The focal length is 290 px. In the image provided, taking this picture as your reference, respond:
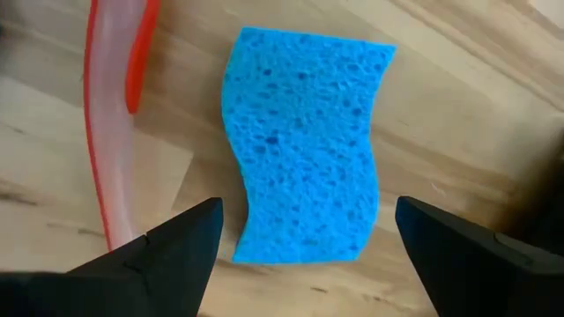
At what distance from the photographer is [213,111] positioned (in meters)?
0.132

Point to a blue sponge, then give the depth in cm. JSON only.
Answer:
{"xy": [304, 145], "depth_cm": 12.7}

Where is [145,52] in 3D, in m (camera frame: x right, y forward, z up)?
(-0.054, 0.108, 0.040)

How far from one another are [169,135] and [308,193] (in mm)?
70

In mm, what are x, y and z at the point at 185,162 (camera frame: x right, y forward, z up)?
(-49, 137, -2)

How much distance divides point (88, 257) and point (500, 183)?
231 mm

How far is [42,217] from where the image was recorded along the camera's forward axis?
13.6cm

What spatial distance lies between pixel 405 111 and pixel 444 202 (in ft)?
0.203

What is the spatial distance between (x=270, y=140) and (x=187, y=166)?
0.045 m

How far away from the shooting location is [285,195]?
13.2 centimetres

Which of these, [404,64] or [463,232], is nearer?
[463,232]

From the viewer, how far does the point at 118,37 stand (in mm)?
97

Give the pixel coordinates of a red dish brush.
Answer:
[110, 132]

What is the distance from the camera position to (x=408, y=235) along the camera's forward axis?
0.098 metres

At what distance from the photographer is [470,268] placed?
71 mm

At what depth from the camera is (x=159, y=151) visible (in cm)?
13.3

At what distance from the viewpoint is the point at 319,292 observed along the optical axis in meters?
0.171

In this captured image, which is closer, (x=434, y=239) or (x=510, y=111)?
(x=434, y=239)

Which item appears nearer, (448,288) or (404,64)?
(448,288)
